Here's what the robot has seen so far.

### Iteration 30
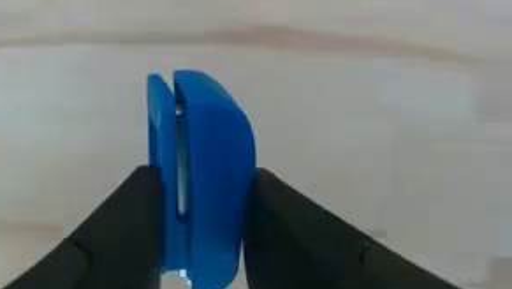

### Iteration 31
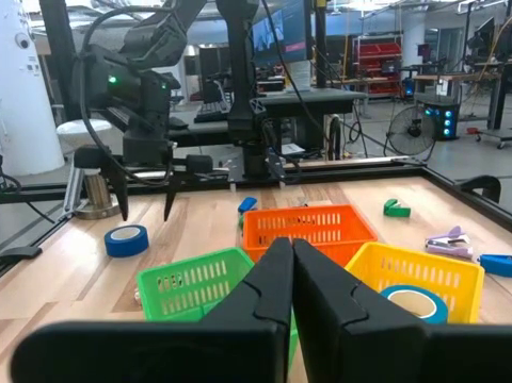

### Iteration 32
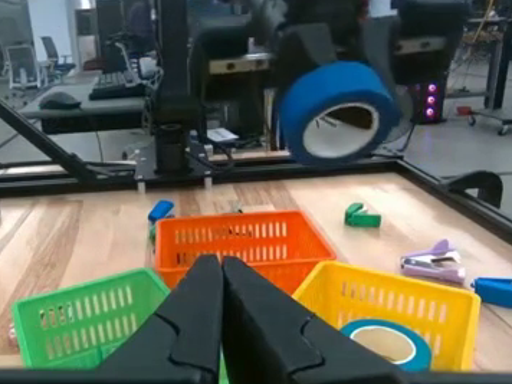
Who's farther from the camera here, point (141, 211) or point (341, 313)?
Point (141, 211).
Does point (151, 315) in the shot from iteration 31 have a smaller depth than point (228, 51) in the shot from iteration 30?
No.
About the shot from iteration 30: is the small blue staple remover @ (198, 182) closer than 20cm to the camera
Yes.
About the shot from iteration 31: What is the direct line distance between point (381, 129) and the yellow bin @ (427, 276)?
About 350.9cm.
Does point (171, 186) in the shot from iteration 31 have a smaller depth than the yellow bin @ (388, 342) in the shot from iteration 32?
No.
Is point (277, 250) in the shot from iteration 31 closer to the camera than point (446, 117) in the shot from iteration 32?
Yes.
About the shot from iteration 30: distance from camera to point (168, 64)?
About 17.4cm.
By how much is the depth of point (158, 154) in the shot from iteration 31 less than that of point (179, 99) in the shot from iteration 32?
22.8cm.
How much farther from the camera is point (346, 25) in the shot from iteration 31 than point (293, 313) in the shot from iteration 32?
387.8cm.
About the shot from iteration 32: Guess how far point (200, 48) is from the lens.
About 30.3cm.
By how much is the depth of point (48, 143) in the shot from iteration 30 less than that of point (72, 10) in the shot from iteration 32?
371.9cm.
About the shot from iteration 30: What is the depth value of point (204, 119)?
About 9.2cm.
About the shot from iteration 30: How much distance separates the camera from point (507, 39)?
About 17.9cm.
